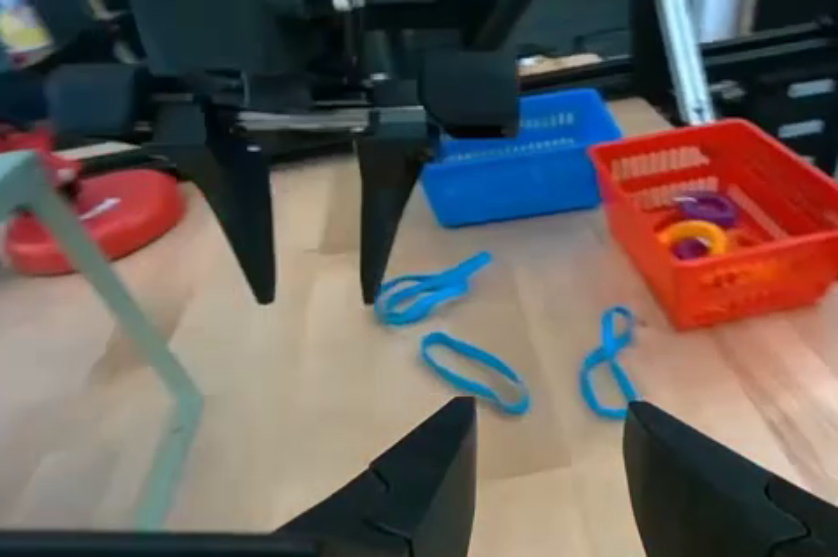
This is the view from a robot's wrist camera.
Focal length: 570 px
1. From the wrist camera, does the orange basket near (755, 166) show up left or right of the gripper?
Right.
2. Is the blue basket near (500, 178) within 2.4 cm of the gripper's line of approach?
Yep.
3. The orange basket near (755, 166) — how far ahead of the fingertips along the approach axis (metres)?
~0.291 m.
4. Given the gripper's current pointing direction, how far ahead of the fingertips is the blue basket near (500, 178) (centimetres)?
~32.4 cm.
